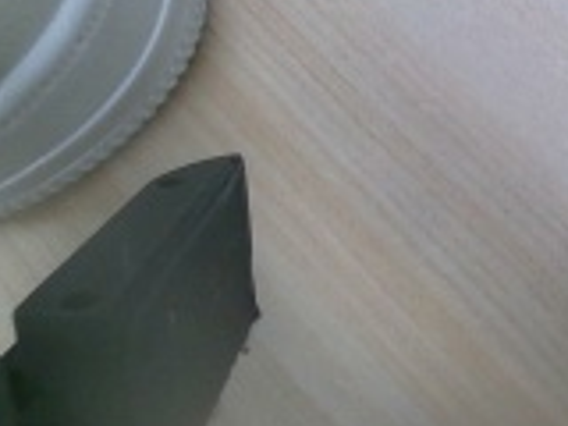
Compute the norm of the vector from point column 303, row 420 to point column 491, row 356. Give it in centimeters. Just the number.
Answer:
3.4
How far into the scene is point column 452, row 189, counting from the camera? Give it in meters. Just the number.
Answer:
0.135
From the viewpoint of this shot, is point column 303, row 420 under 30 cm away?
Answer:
Yes.
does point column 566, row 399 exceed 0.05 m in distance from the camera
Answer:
Yes.
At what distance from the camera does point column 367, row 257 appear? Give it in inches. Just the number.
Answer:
5.4
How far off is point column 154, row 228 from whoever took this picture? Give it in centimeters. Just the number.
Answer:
8.4
